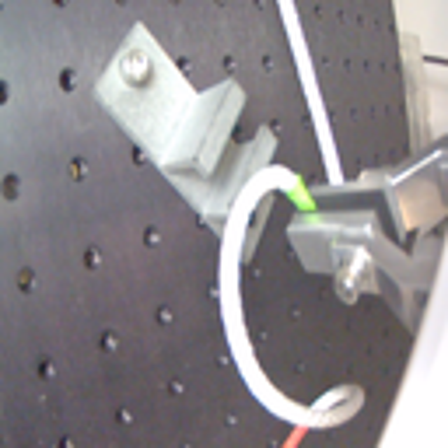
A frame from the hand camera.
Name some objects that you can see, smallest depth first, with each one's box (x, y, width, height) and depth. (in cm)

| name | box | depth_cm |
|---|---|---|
| metal screw | [119, 49, 35, 39] | 12.6 |
| silver metal bracket | [94, 24, 182, 238] | 13.4 |

